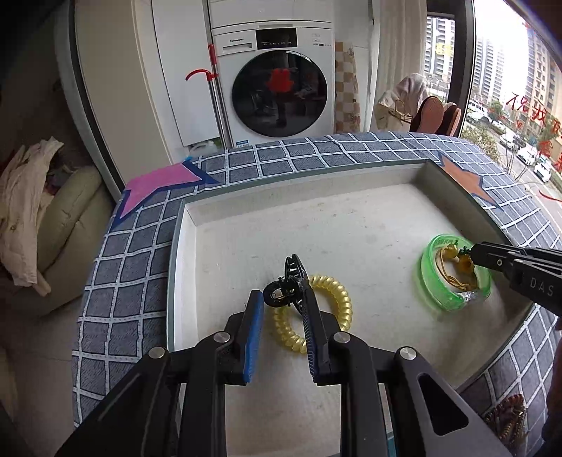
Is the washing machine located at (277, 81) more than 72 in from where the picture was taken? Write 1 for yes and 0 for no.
0
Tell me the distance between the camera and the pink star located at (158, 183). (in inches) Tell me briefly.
Depth: 11.2 in.
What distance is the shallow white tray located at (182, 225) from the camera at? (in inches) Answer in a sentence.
The camera is 6.8 in from the shallow white tray located at (182, 225).
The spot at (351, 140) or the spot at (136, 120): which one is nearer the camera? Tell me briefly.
Closer: the spot at (351, 140)
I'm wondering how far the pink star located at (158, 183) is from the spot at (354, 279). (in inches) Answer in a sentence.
The distance is about 11.8 in.
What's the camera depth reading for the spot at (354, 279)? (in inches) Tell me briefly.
Somewhere near 6.2 in.
